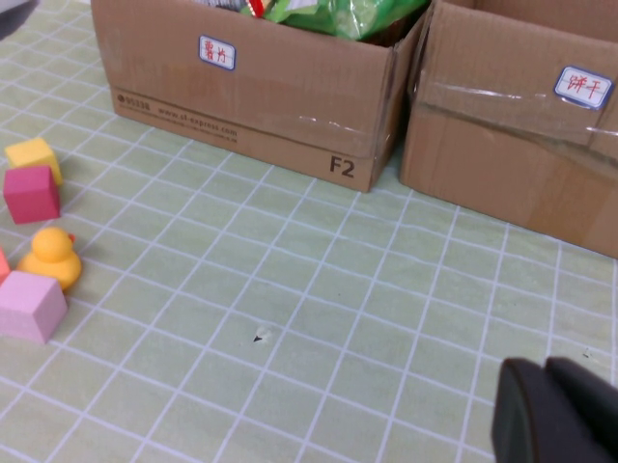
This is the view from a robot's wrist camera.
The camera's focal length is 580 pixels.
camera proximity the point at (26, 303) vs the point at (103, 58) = point at (26, 303)
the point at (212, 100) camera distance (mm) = 582
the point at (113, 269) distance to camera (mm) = 487
